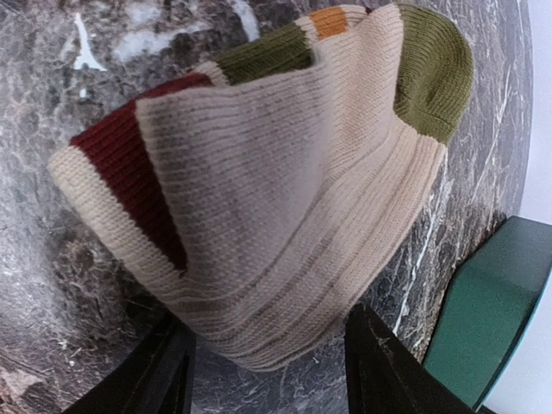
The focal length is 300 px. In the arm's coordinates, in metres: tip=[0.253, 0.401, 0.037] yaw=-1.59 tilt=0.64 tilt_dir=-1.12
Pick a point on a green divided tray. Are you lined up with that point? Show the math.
Green divided tray: pixel (493, 293)
Where the gripper would land if lowered straight down: (271, 313)
Gap right in the image: about 0.197 m
Gap up in the image: about -0.070 m (measured in the arm's xy plane; from this camera angle, the point appears above the landing spot)
Image right, in the arm's axes = (cos(yaw), sin(yaw)) = (cos(-1.59), sin(-1.59)) = (-0.019, -1.000)
Image up, in the arm's axes = (-sin(yaw), cos(yaw)) = (1.000, -0.019)
Move = gap right * image right + gap up * image up = 0.197 * (-0.019, -1.000) + (-0.070) * (1.000, -0.019) = (-0.074, -0.196) m
Goal = tip + move = (0.253, 0.401) + (-0.074, -0.196) = (0.179, 0.205) m
Distance to move = sqrt((-0.074)^2 + (-0.196)^2) = 0.210 m
Lined up (within 0.02 m)? 0.210 >= 0.02, so no
